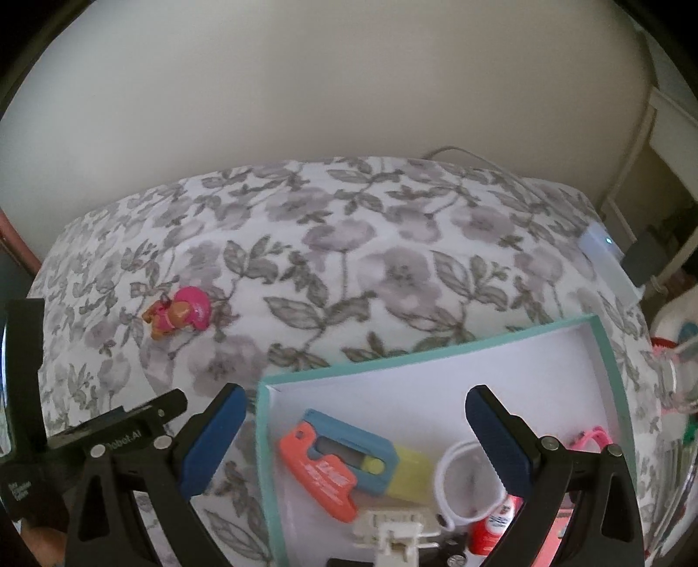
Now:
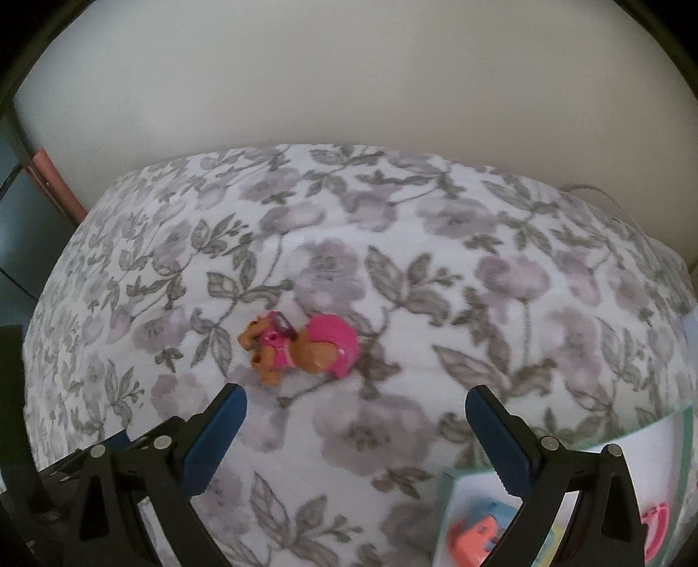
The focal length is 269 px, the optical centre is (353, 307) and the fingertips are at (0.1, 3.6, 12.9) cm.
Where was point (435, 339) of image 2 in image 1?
[266, 293]
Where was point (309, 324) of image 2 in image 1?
[175, 294]
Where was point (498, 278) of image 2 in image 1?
[322, 240]
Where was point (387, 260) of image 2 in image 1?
[238, 247]
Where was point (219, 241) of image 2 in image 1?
[138, 260]
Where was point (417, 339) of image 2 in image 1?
[253, 295]
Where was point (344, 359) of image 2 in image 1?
[197, 313]
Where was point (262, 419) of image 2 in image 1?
[161, 371]
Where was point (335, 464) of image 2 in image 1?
[201, 393]
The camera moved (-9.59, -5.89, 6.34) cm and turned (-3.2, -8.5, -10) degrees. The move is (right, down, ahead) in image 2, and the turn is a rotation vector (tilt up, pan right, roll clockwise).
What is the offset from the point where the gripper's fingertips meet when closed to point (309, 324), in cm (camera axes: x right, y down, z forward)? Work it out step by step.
In image 1: (175, 294)
Lens distortion: too large to triangulate
Depth by eye ≈ 16.0 cm
Right of the camera = (x - centre x) * depth / focal length = (309 - 353) * 16.0 / 269 = -2.6 cm
Down from the camera = (y - centre y) * depth / focal length = (324 - 307) * 16.0 / 269 = 1.0 cm
From the fingertips = (right, down, depth) - fingertips = (-2.6, 1.0, 16.0) - (0.1, 3.6, 12.9) = (-2.7, -2.6, 3.1) cm
Is that point where the fingertips would close? no
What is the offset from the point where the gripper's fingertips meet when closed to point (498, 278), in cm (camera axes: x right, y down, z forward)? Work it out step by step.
In image 1: (322, 240)
Lens distortion: too large to triangulate
Depth by eye ≈ 19.3 cm
Right of the camera ≈ 11.7 cm
Down from the camera ≈ -2.3 cm
From the fingertips = (right, down, depth) - fingertips = (11.7, -2.3, 19.3) - (0.1, 3.6, 12.9) = (11.6, -5.9, 6.4) cm
Is that point where the fingertips would close? no
